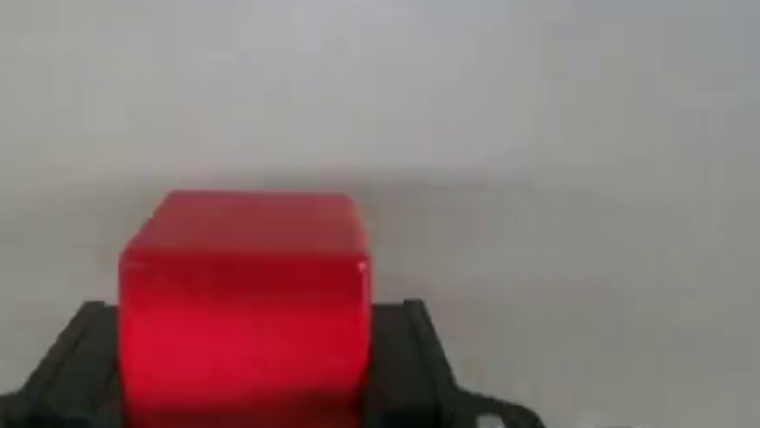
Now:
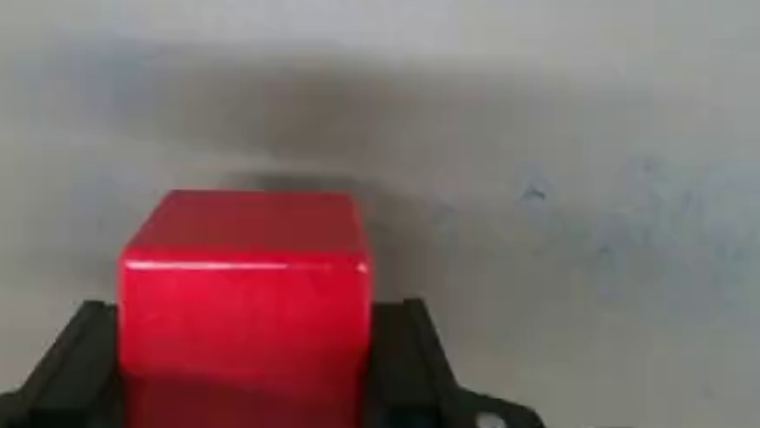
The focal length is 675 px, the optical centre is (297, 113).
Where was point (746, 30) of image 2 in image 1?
out of view
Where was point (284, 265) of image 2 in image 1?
moved
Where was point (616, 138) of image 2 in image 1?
out of view
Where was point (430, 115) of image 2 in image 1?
out of view
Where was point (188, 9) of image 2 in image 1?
out of view
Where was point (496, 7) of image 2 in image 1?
out of view
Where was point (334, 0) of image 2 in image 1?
out of view
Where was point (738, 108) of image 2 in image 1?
out of view
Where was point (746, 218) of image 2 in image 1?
out of view
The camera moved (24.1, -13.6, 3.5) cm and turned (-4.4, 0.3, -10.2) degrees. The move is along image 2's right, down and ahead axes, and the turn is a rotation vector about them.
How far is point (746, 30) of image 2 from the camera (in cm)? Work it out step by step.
In image 1: out of view, so can't triangulate
Depth: about 21.9 cm
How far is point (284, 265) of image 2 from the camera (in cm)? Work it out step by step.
In image 1: it moved, so can't triangulate
Depth: about 12.0 cm
